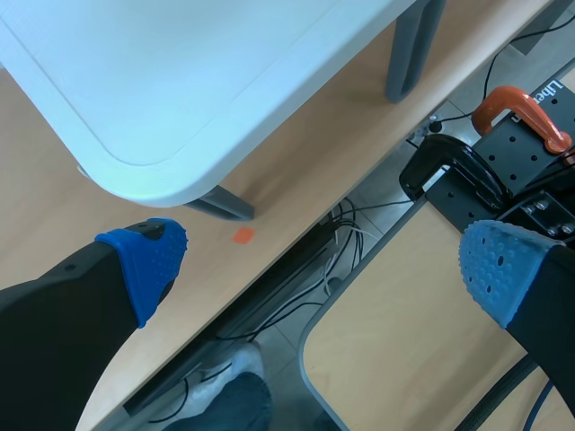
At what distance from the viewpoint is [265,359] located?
1.06 m

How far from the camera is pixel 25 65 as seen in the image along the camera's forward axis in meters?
0.25

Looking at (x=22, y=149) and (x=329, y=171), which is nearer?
(x=329, y=171)

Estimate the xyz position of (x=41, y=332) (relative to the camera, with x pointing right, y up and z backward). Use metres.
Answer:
(-0.047, -0.021, -0.066)

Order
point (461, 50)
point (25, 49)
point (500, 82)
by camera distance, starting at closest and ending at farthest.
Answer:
point (25, 49) < point (461, 50) < point (500, 82)

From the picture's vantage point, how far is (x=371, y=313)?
1.275 ft

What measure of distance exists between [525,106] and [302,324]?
2.714ft

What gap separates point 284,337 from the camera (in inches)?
41.74

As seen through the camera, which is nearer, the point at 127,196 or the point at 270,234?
the point at 127,196

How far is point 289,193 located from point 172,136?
23.0cm

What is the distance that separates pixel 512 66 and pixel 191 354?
1.20 m

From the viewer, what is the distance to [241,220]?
0.44 metres

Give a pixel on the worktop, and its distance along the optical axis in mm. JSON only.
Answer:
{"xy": [181, 73], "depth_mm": 230}

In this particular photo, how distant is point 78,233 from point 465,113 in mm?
1087

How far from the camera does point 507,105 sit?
1.269 feet

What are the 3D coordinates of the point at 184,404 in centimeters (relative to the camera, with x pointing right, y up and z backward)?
(-31.5, -54.0, -103.9)

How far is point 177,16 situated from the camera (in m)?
0.24

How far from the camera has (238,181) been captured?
1.483 feet
